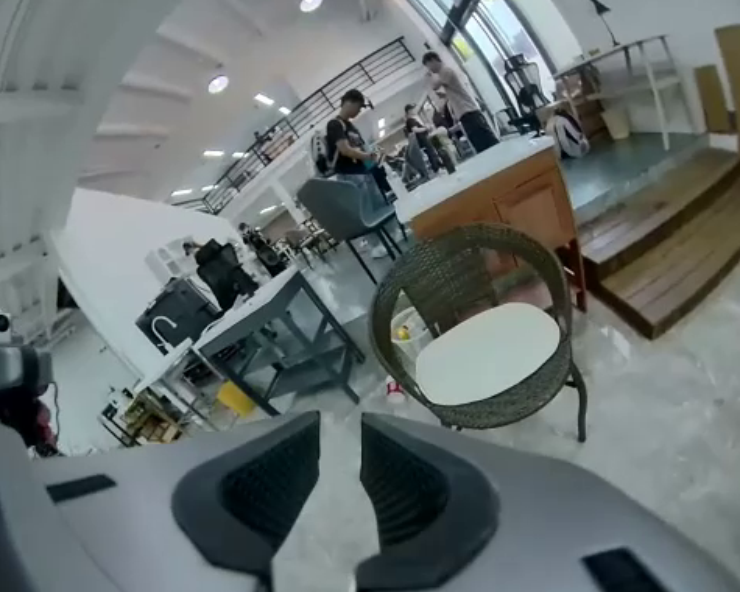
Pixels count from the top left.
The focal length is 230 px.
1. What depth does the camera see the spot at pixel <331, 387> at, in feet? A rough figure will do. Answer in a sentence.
The image puts the spot at pixel <331, 387> at a depth of 5 ft.
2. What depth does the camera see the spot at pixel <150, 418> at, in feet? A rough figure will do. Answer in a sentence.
The image puts the spot at pixel <150, 418> at a depth of 7 ft.
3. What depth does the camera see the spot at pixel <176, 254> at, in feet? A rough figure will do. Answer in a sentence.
The image puts the spot at pixel <176, 254> at a depth of 10 ft.
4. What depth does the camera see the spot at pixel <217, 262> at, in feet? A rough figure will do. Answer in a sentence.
The image puts the spot at pixel <217, 262> at a depth of 7 ft.
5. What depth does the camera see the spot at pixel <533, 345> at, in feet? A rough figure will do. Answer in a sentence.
The image puts the spot at pixel <533, 345> at a depth of 2 ft.
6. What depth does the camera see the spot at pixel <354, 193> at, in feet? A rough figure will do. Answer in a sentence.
The image puts the spot at pixel <354, 193> at a depth of 4 ft.
